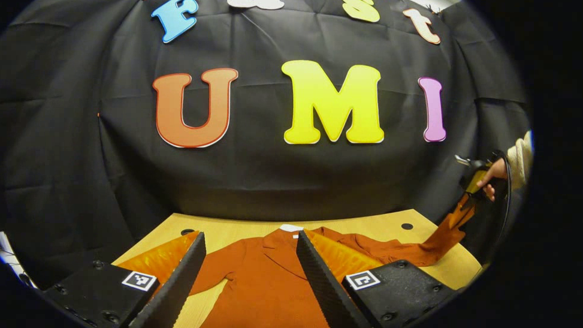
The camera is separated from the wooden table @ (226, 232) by 0.588m.
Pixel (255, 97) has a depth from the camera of 0.527m.
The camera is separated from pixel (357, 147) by 0.587m.
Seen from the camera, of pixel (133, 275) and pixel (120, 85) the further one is pixel (120, 85).
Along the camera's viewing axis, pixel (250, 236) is 0.571m out.
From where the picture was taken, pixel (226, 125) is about 0.539m away.
